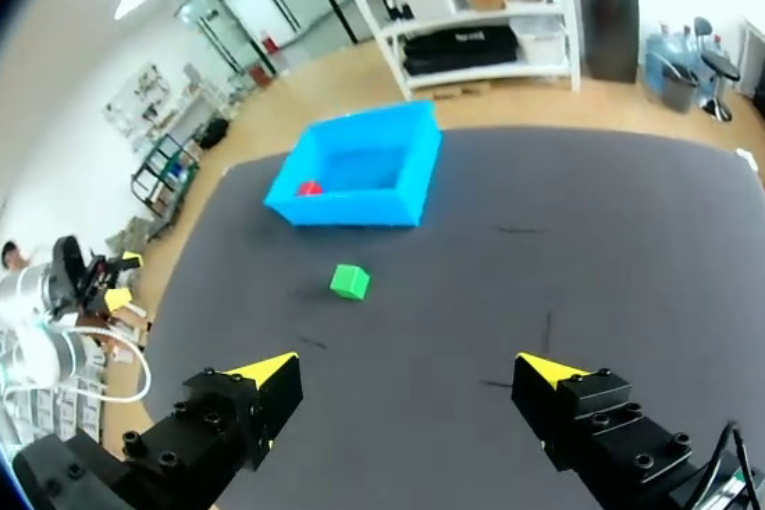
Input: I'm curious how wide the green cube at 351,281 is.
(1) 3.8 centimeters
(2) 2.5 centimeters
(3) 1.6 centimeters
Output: 1
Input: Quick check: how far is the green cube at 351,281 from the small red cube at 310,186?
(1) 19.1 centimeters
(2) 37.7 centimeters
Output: 1
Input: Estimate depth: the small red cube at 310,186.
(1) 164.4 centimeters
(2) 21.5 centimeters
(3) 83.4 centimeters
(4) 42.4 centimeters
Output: 4
